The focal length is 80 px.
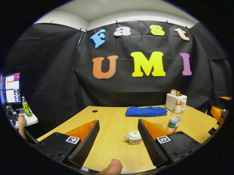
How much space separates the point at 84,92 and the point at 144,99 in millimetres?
658

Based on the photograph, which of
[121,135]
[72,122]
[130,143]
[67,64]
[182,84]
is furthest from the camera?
[67,64]

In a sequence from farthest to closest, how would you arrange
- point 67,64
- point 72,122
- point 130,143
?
point 67,64, point 72,122, point 130,143

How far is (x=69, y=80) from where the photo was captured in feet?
2.555

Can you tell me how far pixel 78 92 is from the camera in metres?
0.835

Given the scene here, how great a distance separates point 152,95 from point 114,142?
1.962 feet

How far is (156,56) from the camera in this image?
0.659 meters

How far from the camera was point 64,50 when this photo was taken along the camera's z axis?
2.239 feet

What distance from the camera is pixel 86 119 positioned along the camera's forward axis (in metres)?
0.476

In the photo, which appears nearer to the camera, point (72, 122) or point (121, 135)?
point (121, 135)

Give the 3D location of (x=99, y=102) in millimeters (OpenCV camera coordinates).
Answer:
(-185, 184, 806)

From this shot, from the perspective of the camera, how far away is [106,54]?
0.801 metres

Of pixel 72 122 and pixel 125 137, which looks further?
pixel 72 122

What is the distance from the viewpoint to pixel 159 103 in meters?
0.698

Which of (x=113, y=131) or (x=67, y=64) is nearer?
(x=113, y=131)

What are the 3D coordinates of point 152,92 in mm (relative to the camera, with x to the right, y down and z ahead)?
(342, 57, 701)

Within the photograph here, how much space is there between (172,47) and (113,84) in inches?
32.42

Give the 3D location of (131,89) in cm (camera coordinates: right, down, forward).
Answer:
(13.4, 2.2, 73.4)

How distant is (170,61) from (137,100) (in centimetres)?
57.6

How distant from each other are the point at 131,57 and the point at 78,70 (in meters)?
0.603

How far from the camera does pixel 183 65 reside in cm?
57.4

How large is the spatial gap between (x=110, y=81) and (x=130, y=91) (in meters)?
0.222

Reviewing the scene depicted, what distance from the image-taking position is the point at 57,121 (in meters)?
0.578
